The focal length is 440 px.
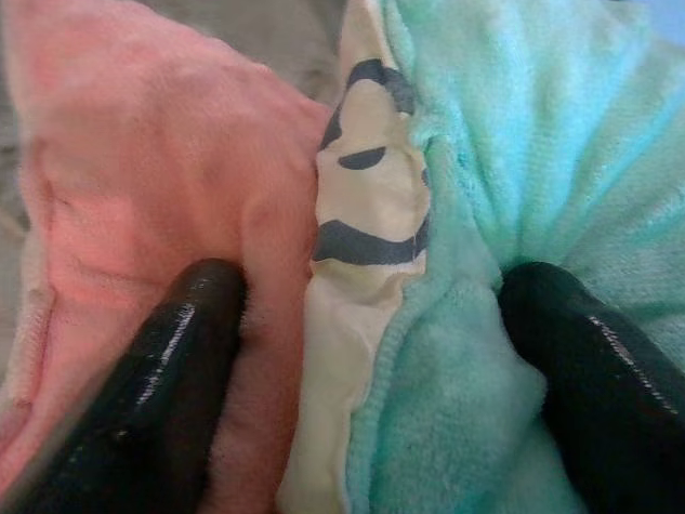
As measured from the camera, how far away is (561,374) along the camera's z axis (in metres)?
0.07

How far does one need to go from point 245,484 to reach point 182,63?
0.09 metres

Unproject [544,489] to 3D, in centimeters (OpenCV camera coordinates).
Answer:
(3.0, 3.5, 6.6)

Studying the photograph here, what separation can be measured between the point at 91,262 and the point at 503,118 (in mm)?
95

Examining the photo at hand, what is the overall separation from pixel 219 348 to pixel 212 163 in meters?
0.04

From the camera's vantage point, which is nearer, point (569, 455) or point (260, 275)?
point (569, 455)

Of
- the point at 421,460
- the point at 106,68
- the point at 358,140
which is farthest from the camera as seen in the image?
the point at 106,68

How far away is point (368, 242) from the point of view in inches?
2.89

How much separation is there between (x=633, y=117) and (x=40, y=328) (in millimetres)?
135

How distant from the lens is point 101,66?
107 mm

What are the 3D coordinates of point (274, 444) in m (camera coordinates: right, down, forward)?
(-0.012, 0.033, 0.078)

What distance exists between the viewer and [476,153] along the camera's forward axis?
3.47 inches

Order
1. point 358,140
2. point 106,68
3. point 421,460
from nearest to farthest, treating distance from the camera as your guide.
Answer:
1. point 421,460
2. point 358,140
3. point 106,68

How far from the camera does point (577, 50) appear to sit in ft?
0.31

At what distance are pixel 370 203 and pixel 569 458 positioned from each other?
0.05 meters

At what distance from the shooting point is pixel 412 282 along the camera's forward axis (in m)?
0.07

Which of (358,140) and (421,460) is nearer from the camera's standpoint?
(421,460)

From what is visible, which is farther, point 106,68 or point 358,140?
point 106,68

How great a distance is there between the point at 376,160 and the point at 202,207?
0.04m

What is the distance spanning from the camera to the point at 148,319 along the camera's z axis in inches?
2.86

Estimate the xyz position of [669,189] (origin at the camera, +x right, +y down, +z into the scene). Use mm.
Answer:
(67, -14, 90)

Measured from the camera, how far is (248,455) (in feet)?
0.25

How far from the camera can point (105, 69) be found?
0.348 feet
